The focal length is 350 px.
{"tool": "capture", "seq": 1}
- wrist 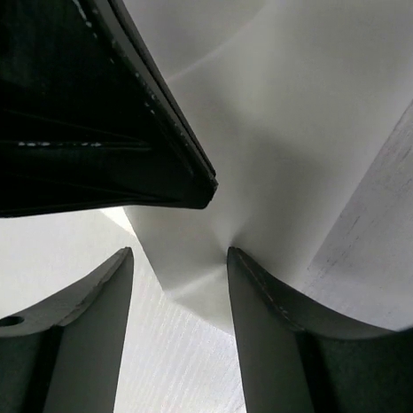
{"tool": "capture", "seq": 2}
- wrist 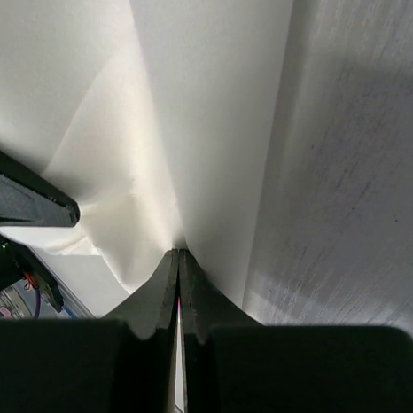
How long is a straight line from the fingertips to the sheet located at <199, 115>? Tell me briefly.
Looks like 6.4 centimetres.
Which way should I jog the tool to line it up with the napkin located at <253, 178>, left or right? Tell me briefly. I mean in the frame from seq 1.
Right, I think.
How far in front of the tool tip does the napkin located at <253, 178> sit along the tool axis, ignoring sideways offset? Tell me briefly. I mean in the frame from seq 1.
Looks like 2.7 centimetres.
